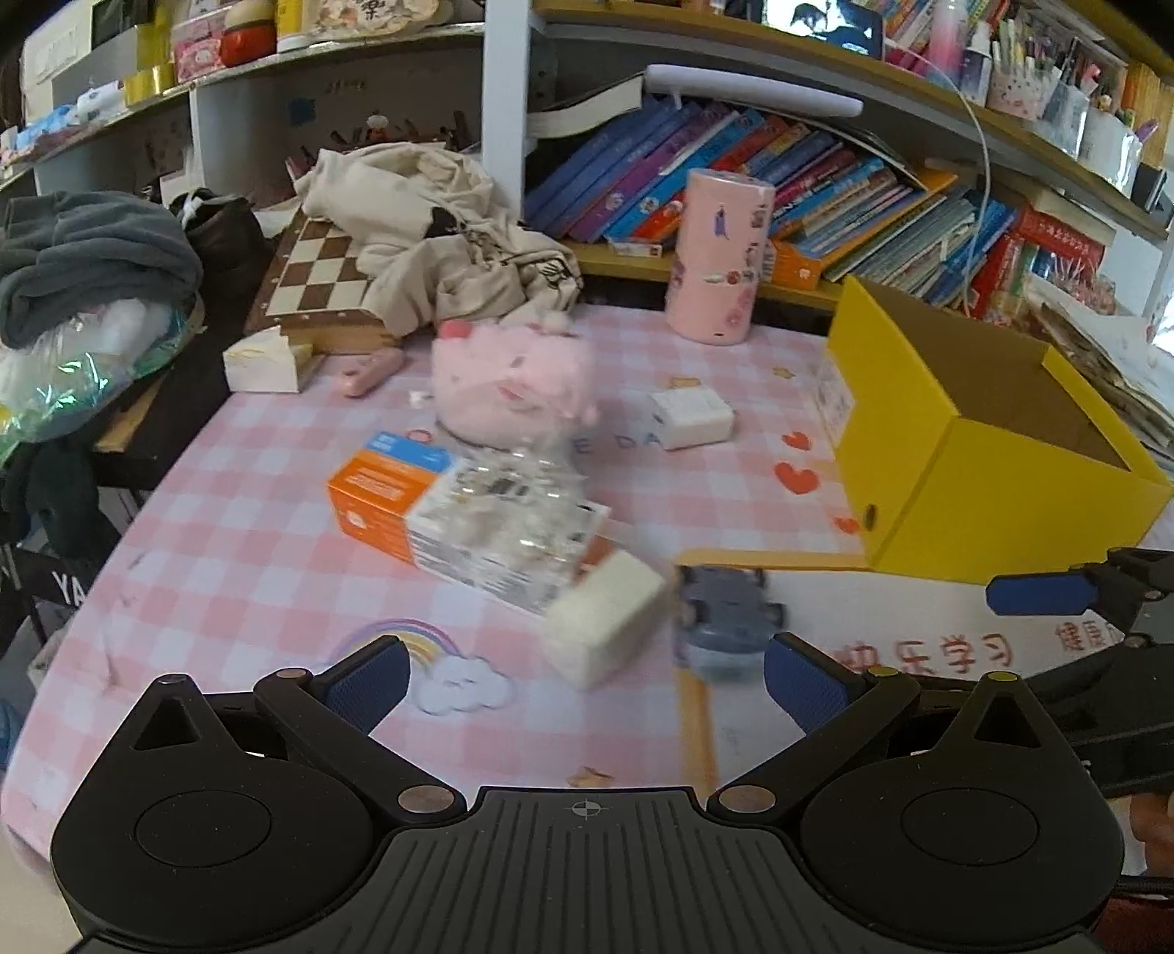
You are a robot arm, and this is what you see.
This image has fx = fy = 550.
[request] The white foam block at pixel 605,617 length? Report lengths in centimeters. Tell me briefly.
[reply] Around 6.3 cm, longest side.
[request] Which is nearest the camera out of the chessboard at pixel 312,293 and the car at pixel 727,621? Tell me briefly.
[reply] Looks like the car.
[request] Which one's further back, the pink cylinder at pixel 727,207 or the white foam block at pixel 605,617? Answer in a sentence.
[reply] The pink cylinder lies farther out.
